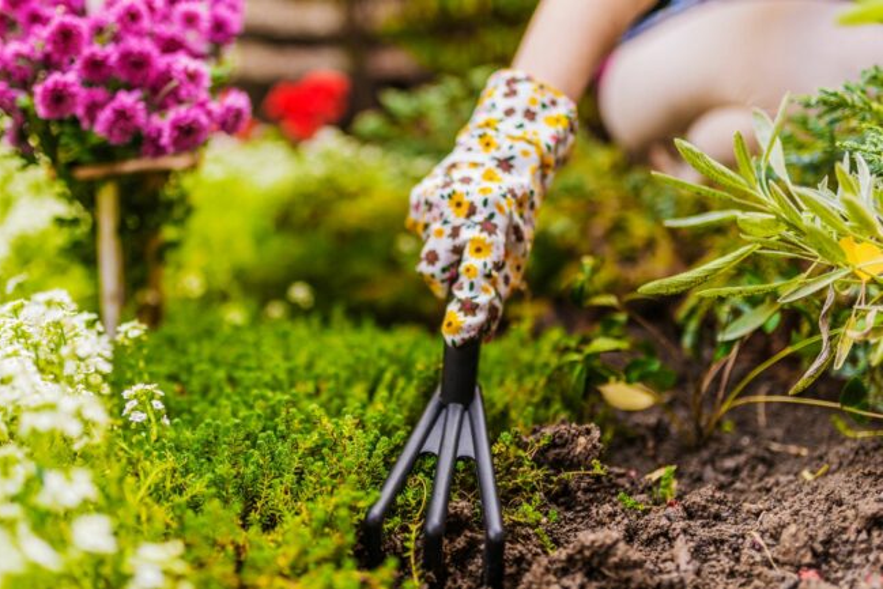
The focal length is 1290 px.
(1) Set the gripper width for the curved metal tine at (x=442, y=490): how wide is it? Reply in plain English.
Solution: Maybe 10 mm.
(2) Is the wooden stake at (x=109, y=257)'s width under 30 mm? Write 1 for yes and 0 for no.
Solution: 1
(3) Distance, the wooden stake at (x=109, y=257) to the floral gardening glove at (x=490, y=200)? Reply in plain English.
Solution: Around 340 mm, point to point.
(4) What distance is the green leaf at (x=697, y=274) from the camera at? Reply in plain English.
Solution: Somewhere near 763 mm.
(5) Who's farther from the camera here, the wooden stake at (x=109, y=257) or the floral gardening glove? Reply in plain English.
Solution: The wooden stake, it's more distant.
